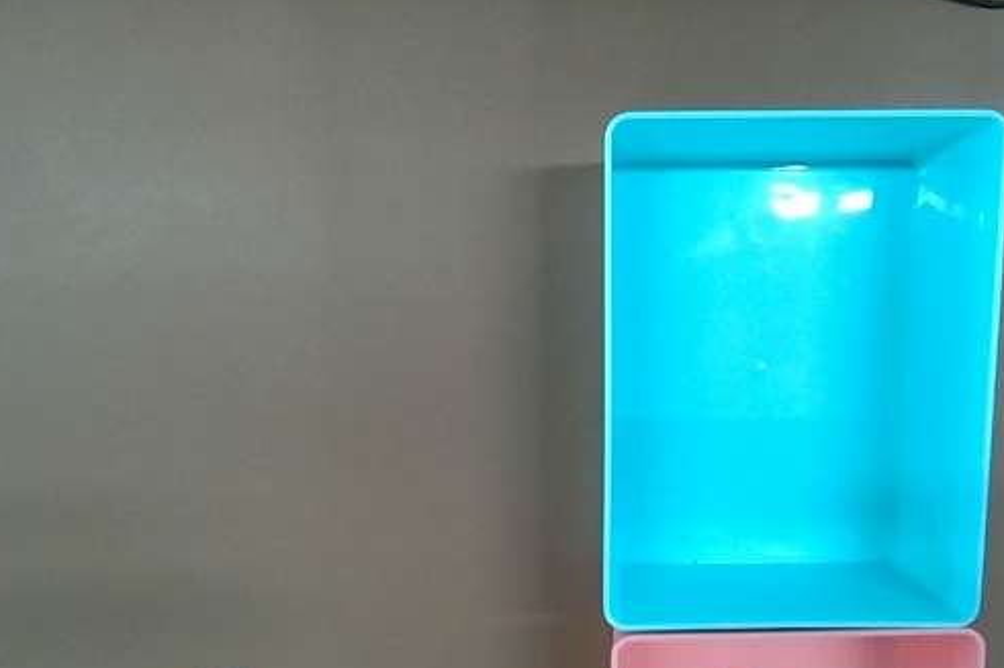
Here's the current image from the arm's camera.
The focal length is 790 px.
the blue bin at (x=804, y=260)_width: 10 inches.
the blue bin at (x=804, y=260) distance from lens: 23 inches.
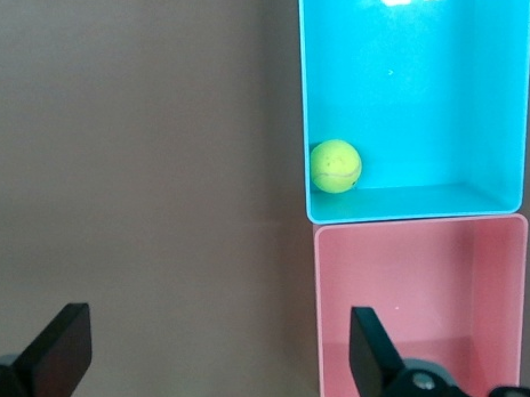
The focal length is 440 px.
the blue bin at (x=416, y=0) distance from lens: 22 inches.
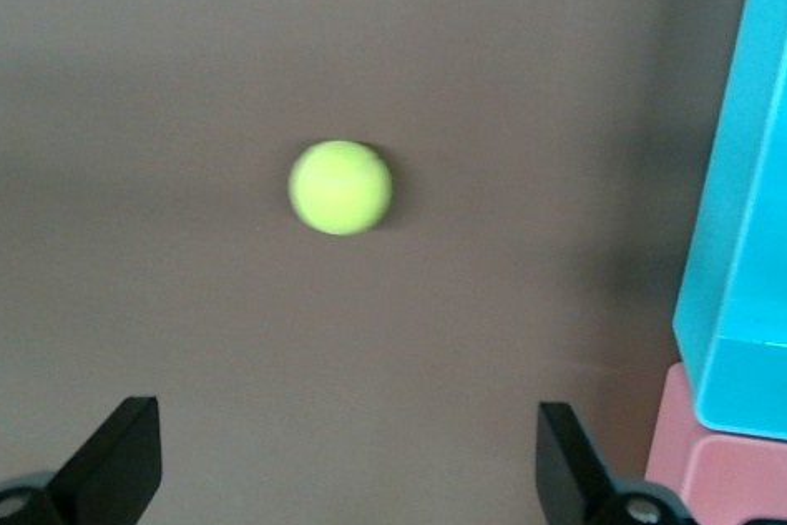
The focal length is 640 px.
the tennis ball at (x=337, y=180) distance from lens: 17 inches.
